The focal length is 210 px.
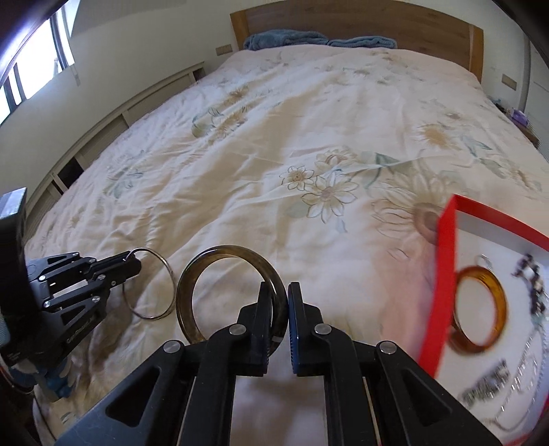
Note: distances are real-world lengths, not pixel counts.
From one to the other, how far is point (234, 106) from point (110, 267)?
430 mm

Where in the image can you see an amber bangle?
[501,309]

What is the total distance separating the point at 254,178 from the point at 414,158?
0.205 meters

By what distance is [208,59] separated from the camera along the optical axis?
1.385 metres

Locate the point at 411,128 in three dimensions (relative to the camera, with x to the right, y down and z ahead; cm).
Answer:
(21.5, -17.3, 26.6)

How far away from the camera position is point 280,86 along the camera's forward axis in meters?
0.484

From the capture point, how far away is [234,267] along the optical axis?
182mm

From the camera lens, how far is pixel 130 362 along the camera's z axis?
140mm

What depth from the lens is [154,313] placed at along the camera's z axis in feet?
0.565

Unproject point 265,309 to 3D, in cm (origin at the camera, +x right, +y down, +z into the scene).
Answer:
(-0.7, 3.5, 9.4)

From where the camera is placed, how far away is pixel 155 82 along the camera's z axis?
1.099 meters

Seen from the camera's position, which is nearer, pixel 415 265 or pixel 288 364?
pixel 288 364

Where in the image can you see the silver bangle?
[172, 277]

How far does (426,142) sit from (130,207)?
1.470 ft

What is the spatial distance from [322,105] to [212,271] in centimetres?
34.8

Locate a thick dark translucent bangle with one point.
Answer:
[182, 292]

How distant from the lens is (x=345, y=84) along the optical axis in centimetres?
42.8

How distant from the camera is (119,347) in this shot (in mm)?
153

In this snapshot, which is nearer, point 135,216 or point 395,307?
point 395,307

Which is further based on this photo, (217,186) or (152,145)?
(152,145)

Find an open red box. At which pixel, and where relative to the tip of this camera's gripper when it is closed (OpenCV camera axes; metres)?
(443, 274), offset (0.116, -0.007, -0.013)
